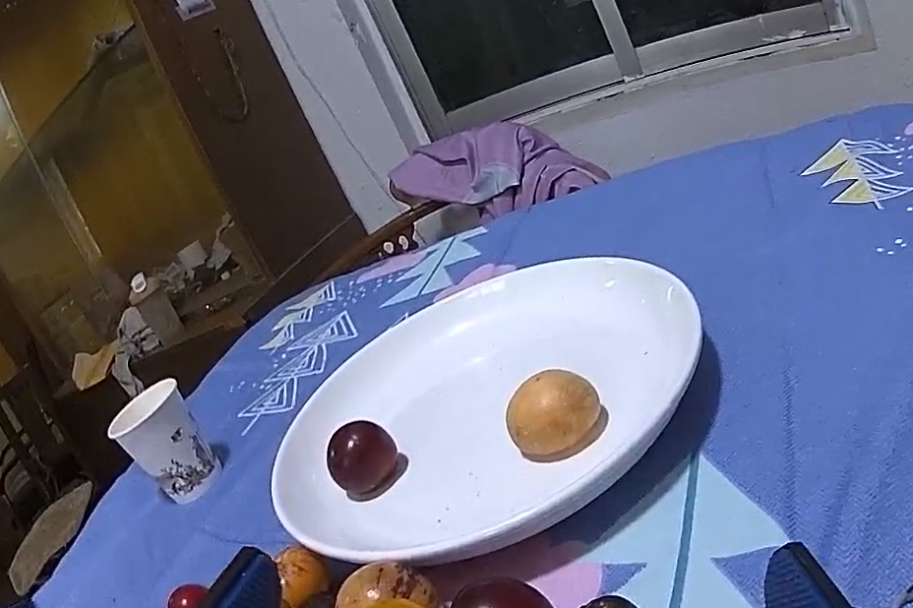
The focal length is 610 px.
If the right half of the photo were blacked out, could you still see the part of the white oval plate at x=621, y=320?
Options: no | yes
no
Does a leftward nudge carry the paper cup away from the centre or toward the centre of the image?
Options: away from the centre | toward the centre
away from the centre
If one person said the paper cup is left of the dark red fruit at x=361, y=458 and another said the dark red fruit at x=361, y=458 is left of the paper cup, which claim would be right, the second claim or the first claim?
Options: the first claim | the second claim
the first claim
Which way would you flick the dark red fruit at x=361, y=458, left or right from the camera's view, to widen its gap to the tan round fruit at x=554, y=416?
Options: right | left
left
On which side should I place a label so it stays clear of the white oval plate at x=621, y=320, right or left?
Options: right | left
left
